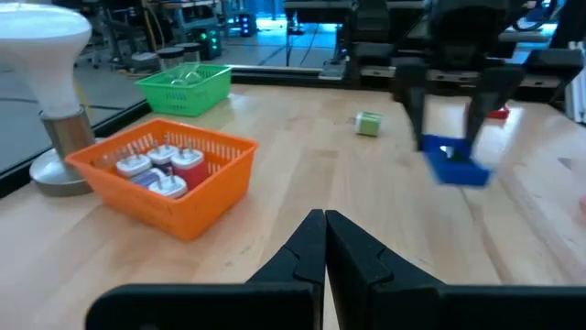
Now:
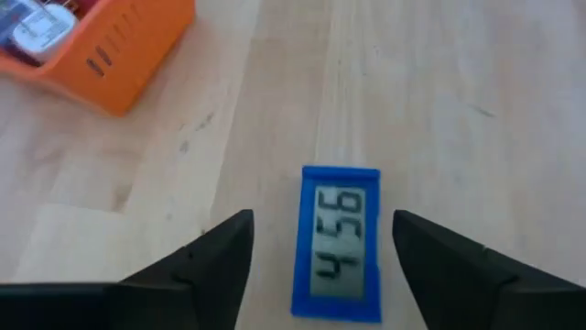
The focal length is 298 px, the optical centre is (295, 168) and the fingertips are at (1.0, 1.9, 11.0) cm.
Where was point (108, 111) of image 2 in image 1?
[186, 235]
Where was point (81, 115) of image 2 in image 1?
[161, 238]
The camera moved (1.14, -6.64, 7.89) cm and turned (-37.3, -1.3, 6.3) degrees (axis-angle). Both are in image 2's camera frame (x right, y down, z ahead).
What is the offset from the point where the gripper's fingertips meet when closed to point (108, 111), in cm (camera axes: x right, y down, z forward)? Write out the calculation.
Match in image 1: (186, 235)
Lens distortion: small
With the camera's turn undone = (186, 235) rotated by (37.3, 1.3, -6.3) degrees = (185, 45)
Shift in x = 185 − 108 = 77 px
Pixels from centre = 185 − 295 = -110 px
Depth = (focal length × move right − pixels from centre × move ahead) / shift = (298 × 1.14 − (-110) × 7.89) / 77 = (339.72 − (-867.9)) / 77 = 1207.62 / 77 = 15.7 cm
Right of the camera = (x − centre x) × depth / focal length = (108 − 295) × 15.7 / 298 = -9.9 cm
Down from the camera = (y − centre y) × depth / focal length = (111 − 168) × 15.7 / 298 = -3.0 cm
Offset = (right, down, depth) − fingertips = (-9.9, -3.0, 15.7) − (1.0, 1.9, 11.0) = (-10.9, -4.9, 4.7) cm
Between the fingers? no
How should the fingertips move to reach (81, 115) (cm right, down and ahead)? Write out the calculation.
Match in image 1: (161, 238)
Lens distortion: small
With the camera's turn undone = (161, 238) rotated by (37.3, 1.3, -6.3) degrees = (160, 51)
Shift in x = 160 − 81 = 79 px
Pixels from centre = 160 − 295 = -135 px
Depth = (focal length × move right − pixels from centre × move ahead) / shift = (298 × 1.14 − (-135) × 7.89) / 79 = (339.72 − (-1065.15)) / 79 = 1404.87 / 79 = 17.8 cm
Right of the camera ≈ -13.0 cm
Down from the camera ≈ -3.2 cm
Offset = (right, down, depth) − fingertips = (-13.0, -3.2, 17.8) − (1.0, 1.9, 11.0) = (-14.0, -5.1, 6.8) cm
Between the fingers? no
